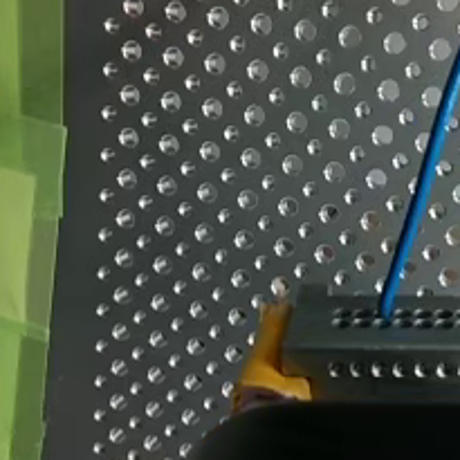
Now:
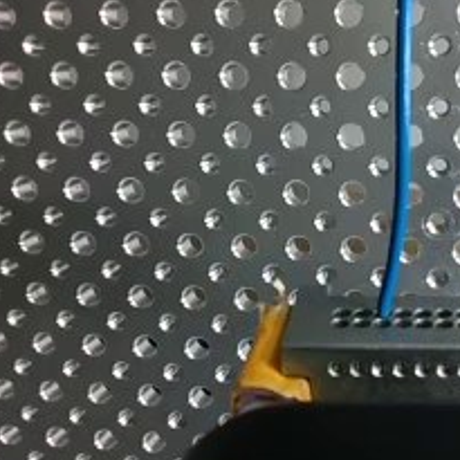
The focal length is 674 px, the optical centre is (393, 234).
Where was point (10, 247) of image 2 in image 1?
[223, 281]
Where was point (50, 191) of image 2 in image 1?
[263, 246]
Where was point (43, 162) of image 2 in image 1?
[261, 223]
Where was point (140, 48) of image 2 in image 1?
[352, 155]
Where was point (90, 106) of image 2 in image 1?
[306, 189]
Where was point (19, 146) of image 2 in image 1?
[246, 210]
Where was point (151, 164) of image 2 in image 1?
[343, 238]
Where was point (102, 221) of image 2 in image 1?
[297, 273]
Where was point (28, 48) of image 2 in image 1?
[267, 141]
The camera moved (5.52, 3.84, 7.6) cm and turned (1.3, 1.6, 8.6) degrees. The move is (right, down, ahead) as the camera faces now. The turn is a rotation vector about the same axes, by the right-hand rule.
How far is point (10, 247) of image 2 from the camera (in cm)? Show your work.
Same point in image 1: (223, 281)
Lens distortion: small
Without the rotation = (223, 281) rotated by (-1.3, -1.6, -8.6) degrees = (213, 323)
Parallax in x = 213 − 10 = 203 px
Pixels from centre = 213 − 393 = -180 px
Depth = (focal length × move right − pixels from centre × move ahead) / parallax = (674 × 5.52 − (-180) × 7.6) / 203 = (3720.48 − (-1368)) / 203 = 5088.48 / 203 = 25.1 cm
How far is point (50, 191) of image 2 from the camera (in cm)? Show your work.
Same point in image 1: (263, 246)
Lens distortion: small
Without the rotation = (263, 246) rotated by (-1.3, -1.6, -8.6) degrees = (248, 282)
Parallax in x = 248 − 50 = 198 px
Pixels from centre = 248 − 393 = -145 px
Depth = (focal length × move right − pixels from centre × move ahead) / parallax = (674 × 5.52 − (-145) × 7.6) / 198 = (3720.48 − (-1102)) / 198 = 4822.48 / 198 = 24.4 cm
